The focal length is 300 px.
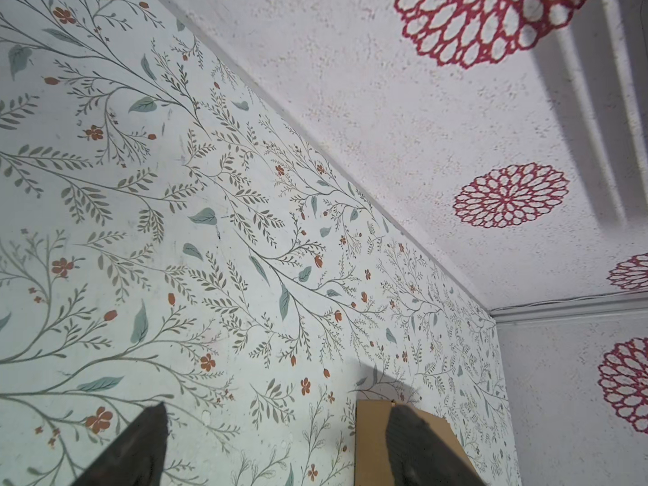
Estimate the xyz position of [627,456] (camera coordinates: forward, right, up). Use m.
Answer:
(0.729, 0.624, -0.418)

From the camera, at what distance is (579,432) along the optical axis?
785 millimetres

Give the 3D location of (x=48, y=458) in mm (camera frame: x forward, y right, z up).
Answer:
(167, -174, -128)

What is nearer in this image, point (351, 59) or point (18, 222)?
point (18, 222)

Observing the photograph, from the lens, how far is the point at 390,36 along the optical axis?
0.40 m

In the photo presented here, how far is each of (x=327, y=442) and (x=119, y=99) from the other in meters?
0.39

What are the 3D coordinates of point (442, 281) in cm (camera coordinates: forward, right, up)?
(67.9, 24.1, -7.5)

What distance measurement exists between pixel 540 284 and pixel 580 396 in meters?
0.26

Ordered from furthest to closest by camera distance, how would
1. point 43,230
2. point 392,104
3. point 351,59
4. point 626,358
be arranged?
point 626,358
point 392,104
point 351,59
point 43,230

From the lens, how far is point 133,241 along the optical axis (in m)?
0.24

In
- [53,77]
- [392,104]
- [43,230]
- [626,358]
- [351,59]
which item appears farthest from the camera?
[626,358]

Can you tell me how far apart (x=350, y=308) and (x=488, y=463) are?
437 mm

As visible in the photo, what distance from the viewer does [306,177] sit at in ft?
1.42

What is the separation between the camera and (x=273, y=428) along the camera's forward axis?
0.29 metres

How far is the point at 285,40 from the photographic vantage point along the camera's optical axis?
0.40m

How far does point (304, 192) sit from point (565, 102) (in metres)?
0.36

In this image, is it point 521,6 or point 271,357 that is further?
point 521,6

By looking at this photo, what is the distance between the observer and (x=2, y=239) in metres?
0.18

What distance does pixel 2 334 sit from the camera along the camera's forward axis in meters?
0.17

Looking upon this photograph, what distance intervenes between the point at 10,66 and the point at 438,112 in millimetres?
489

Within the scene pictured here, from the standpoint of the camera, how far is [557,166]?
0.54 metres

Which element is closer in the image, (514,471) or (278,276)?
(278,276)

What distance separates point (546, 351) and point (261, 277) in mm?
887
